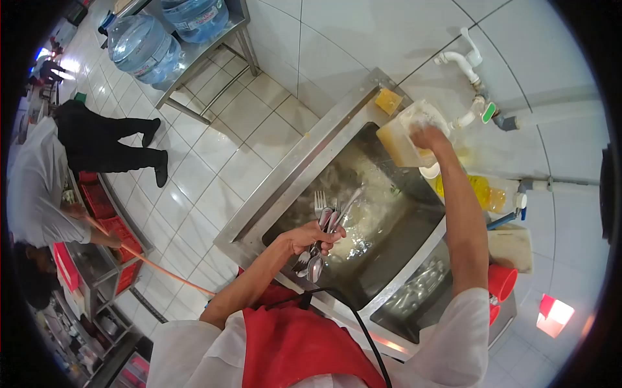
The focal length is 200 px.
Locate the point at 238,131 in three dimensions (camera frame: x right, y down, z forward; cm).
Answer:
(-50.1, -42.8, 125.8)

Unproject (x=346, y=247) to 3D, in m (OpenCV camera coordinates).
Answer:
(0.137, 0.209, 0.749)

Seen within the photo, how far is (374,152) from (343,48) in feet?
1.272

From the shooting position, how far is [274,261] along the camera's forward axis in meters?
0.409

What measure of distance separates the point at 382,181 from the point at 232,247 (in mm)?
579

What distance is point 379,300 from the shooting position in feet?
1.846

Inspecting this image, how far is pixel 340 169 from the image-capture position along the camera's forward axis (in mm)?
739

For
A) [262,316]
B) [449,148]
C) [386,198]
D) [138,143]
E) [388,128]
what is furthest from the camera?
[138,143]

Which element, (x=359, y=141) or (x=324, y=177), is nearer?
(x=359, y=141)

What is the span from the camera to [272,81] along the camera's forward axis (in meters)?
1.227

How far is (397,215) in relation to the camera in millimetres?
744

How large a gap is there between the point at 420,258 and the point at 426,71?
569mm

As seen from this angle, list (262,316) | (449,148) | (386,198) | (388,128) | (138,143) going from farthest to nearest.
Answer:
(138,143) > (386,198) > (388,128) > (449,148) > (262,316)

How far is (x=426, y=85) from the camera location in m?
0.406

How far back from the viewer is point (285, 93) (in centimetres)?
126.1

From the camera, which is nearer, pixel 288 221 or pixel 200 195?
pixel 288 221

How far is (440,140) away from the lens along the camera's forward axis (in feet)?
1.148

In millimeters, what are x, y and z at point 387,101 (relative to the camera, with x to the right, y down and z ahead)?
(202, -245, 460)

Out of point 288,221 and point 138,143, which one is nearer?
point 288,221

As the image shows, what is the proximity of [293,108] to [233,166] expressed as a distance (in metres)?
0.573

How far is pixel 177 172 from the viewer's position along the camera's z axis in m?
1.222

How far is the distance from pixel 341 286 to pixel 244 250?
0.405 meters

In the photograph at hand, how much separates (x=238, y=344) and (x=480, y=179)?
0.597 metres
